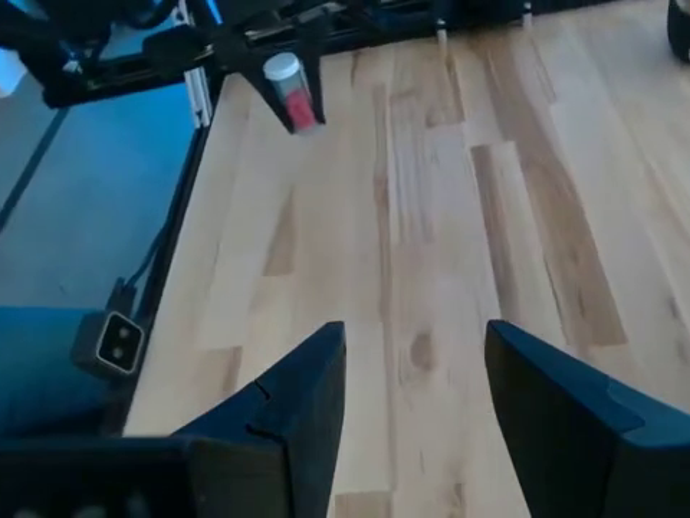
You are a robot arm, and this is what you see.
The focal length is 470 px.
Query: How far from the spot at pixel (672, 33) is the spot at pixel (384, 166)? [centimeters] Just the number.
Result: 33.7
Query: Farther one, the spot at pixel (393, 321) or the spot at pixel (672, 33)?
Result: spot at pixel (672, 33)
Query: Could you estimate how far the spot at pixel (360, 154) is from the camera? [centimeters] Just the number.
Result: 51.7
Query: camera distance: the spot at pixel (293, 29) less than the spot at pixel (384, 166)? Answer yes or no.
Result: yes
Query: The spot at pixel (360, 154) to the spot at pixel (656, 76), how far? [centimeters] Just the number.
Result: 32.9
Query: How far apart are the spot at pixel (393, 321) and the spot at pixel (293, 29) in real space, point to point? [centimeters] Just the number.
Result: 23.9
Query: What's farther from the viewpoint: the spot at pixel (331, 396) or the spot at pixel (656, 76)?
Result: spot at pixel (656, 76)
